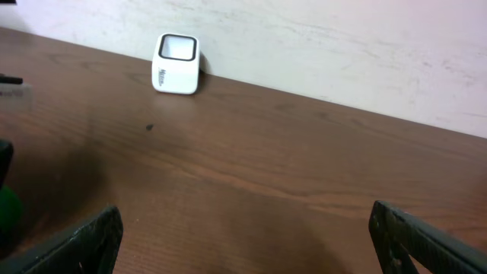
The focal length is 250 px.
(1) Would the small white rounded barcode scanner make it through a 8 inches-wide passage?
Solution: yes
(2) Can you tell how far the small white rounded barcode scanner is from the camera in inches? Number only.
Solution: 18.4
